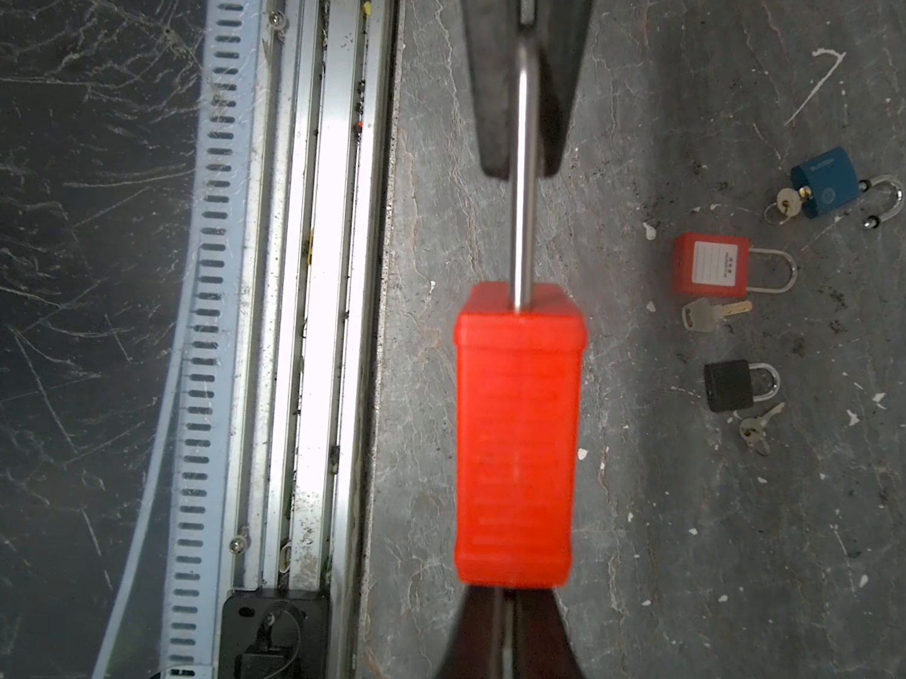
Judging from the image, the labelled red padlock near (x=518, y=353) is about 1.8 inches long.
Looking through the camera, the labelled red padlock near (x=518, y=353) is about 2.4 inches away.
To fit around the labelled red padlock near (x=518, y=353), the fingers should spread 0.7 inches.
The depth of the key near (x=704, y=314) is 11.8 inches.
